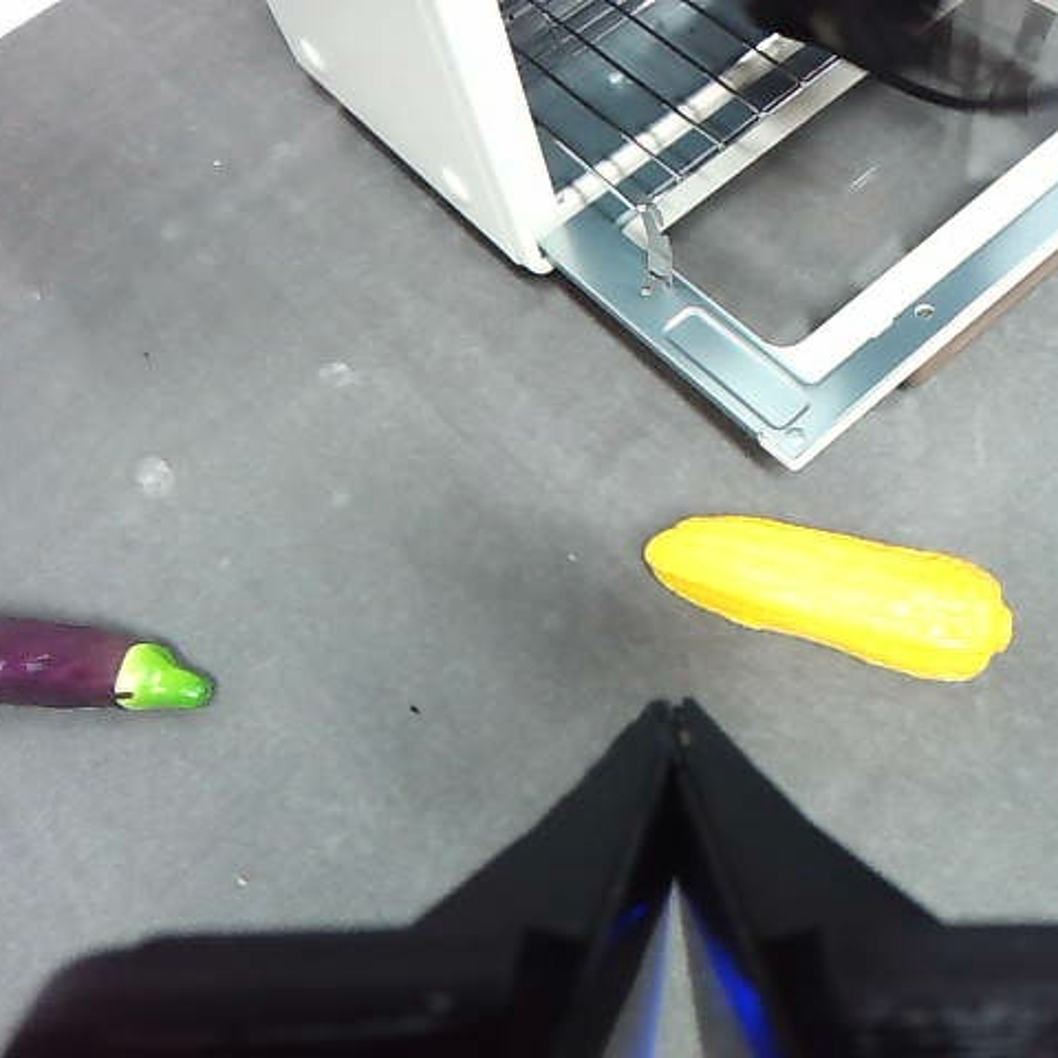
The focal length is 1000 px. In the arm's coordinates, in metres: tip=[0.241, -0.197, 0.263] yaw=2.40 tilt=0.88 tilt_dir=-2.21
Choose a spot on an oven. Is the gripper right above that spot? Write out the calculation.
Oven: pixel (424, 100)
Going straight down, the gripper lands at: (772, 980)
Gap right in the picture ≈ -0.115 m
Gap up in the picture ≈ 0.310 m
Picture right, in the arm's axes = (cos(yaw), sin(yaw)) = (cos(2.40), sin(2.40)) = (-0.737, 0.675)
Picture up, in the arm's axes = (-sin(yaw), cos(yaw)) = (-0.675, -0.737)
Move = gap right * picture right + gap up * picture up = -0.115 * (-0.737, 0.675) + 0.310 * (-0.675, -0.737) = (-0.124, -0.306) m
Goal = tip + move = (0.241, -0.197) + (-0.124, -0.306) = (0.117, -0.503) m
Length of the move = sqrt((-0.124)^2 + (-0.306)^2) = 0.330 m
Lined up (within 0.02 m)? 0.330 >= 0.02, so no
